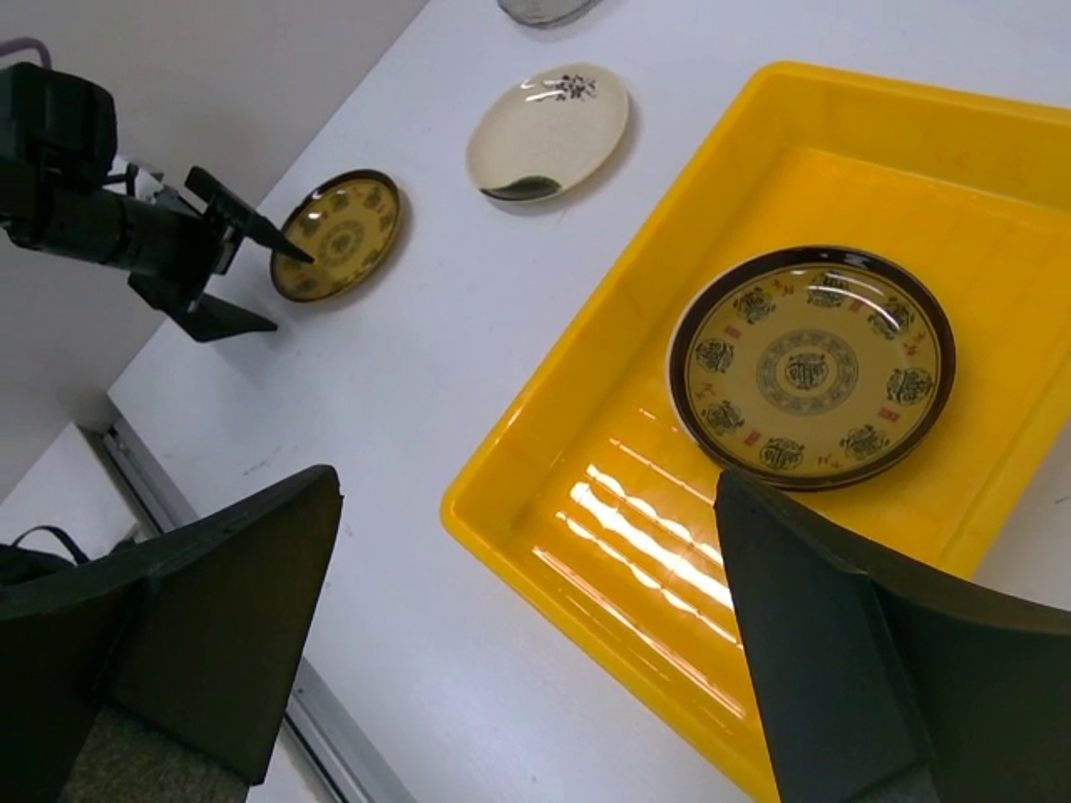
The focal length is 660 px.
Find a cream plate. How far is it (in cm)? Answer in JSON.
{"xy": [548, 129], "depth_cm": 57.5}
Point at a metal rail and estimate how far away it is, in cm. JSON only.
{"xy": [168, 504], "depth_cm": 59.4}
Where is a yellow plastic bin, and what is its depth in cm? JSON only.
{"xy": [553, 504], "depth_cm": 42.9}
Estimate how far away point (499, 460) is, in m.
0.40
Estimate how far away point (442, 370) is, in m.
0.52
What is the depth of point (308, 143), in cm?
73.2
